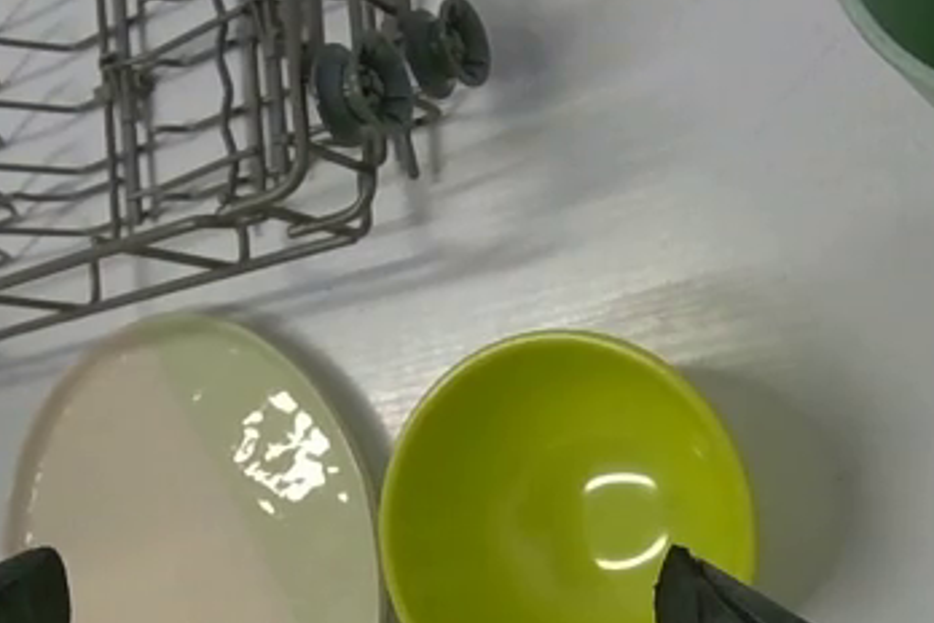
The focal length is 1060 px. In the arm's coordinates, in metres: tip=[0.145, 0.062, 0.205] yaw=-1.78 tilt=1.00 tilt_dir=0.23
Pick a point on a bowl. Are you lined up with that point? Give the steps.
Bowl: at (562, 457)
Going straight down, the gripper lands at: (729, 509)
Offset right in the picture ~ -0.055 m
Offset up in the picture ~ 0.014 m
Picture right, in the arm's axes = (cos(yaw), sin(yaw)) = (cos(-1.78), sin(-1.78)) = (-0.208, -0.978)
Picture up, in the arm's axes = (-sin(yaw), cos(yaw)) = (0.978, -0.208)
Move = offset right * picture right + offset up * picture up = -0.055 * (-0.208, -0.978) + 0.014 * (0.978, -0.208) = (0.025, 0.051) m
New position = tip + move = (0.145, 0.062) + (0.025, 0.051) = (0.170, 0.113) m
Length of the move = sqrt(0.025**2 + 0.051**2) = 0.057 m
Lined up (within 0.02 m)? 0.057 >= 0.02, so no
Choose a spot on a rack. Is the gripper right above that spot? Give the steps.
Rack: at (6, 73)
Going straight down, the gripper lands at: (729, 509)
Offset right in the picture ~ -0.351 m
Offset up in the picture ~ 0.194 m
Picture right, in the arm's axes = (cos(yaw), sin(yaw)) = (cos(-1.78), sin(-1.78)) = (-0.208, -0.978)
Picture up, in the arm's axes = (-sin(yaw), cos(yaw)) = (0.978, -0.208)
Move = offset right * picture right + offset up * picture up = -0.351 * (-0.208, -0.978) + 0.194 * (0.978, -0.208) = (0.263, 0.303) m
New position = tip + move = (0.145, 0.062) + (0.263, 0.303) = (0.408, 0.365) m
Length of the move = sqrt(0.263**2 + 0.303**2) = 0.401 m
Lined up (within 0.02 m)? 0.401 >= 0.02, so no
